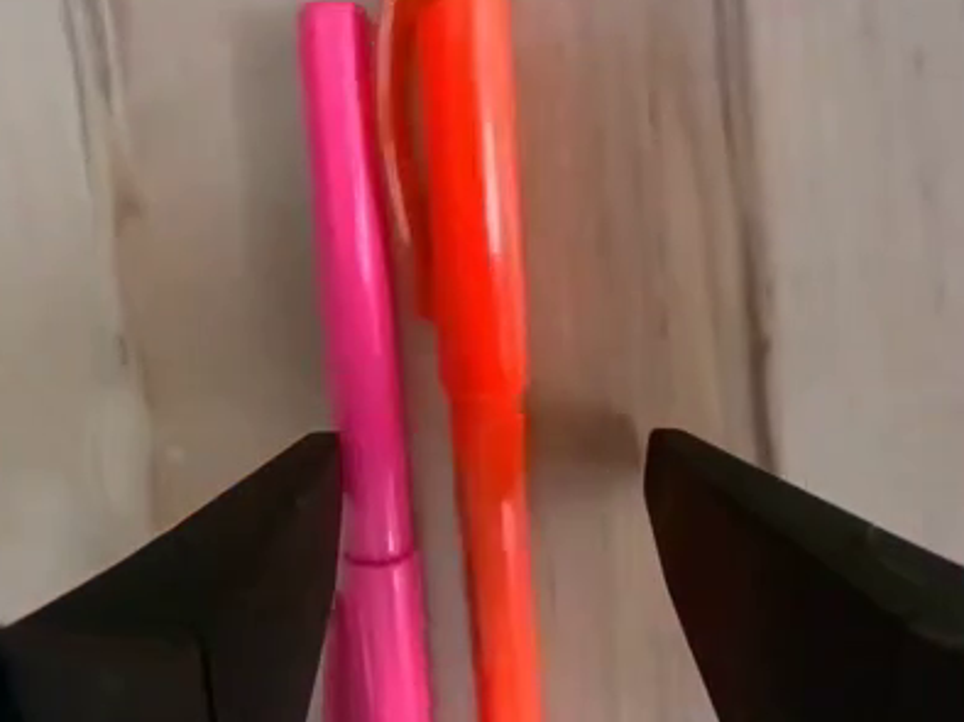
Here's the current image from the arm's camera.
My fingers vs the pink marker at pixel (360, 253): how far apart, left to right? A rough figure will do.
2 centimetres to the left.
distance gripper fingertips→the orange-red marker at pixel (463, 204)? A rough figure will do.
About 4 centimetres.
